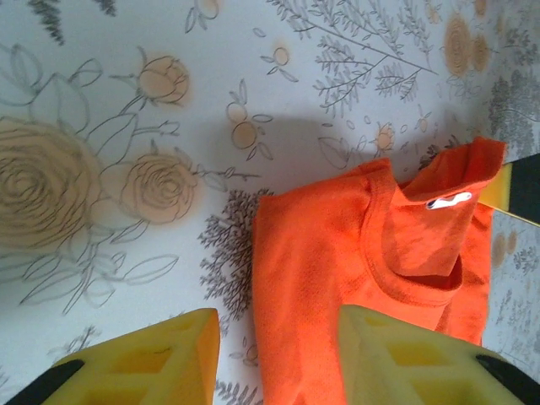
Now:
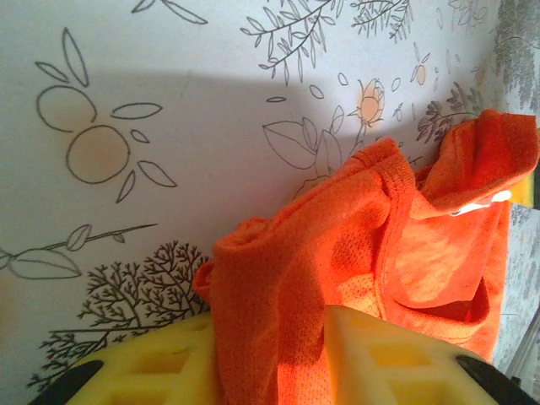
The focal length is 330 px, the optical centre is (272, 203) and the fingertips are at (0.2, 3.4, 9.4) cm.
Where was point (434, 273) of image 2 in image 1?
[415, 250]
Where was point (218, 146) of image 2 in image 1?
[294, 143]
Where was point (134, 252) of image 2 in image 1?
[249, 188]
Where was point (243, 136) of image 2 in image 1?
[307, 141]
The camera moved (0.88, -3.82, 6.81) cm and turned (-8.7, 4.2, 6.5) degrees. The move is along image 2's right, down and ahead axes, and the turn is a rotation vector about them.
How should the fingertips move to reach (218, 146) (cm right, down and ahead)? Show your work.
Same point in image 1: (294, 143)
Lens distortion: small
Corrected for the turn = (294, 143) rotated by (8.7, -4.2, -6.5) degrees = (260, 89)
Parallax in y = 89 - 146 = -57 px
Pixels from centre = 89 - 203 = -114 px
Depth = (focal length × move down - pixels from centre × move ahead) / parallax = (330 × (-3.82) - (-114) × 6.81) / (-57) = (-1260.6 - (-776.34)) / (-57) = -484.26 / (-57) = 8.5 cm
Right of the camera = (x - centre x) × depth / focal length = (218 - 272) × 8.5 / 330 = -1.4 cm
Down from the camera = (y - centre y) × depth / focal length = (146 - 203) × 8.5 / 330 = -1.5 cm
Offset = (right, down, depth) - fingertips = (-1.4, -1.5, 8.5) - (0.2, 3.4, 9.4) = (-1.6, -4.9, -0.9) cm
Between the fingers? no
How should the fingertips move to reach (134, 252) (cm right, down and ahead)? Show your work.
Same point in image 1: (249, 188)
Lens distortion: small
Corrected for the turn = (249, 188) rotated by (8.7, -4.2, -6.5) degrees = (219, 141)
Parallax in y = 141 - 252 = -111 px
Pixels from centre = 141 - 203 = -62 px
Depth = (focal length × move down - pixels from centre × move ahead) / parallax = (330 × (-3.82) - (-62) × 6.81) / (-111) = (-1260.6 - (-422.22)) / (-111) = -838.38 / (-111) = 7.6 cm
Right of the camera = (x - centre x) × depth / focal length = (134 - 272) × 7.6 / 330 = -3.2 cm
Down from the camera = (y - centre y) × depth / focal length = (252 - 203) × 7.6 / 330 = 1.1 cm
Offset = (right, down, depth) - fingertips = (-3.2, 1.1, 7.6) - (0.2, 3.4, 9.4) = (-3.4, -2.3, -1.8) cm
Between the fingers? no
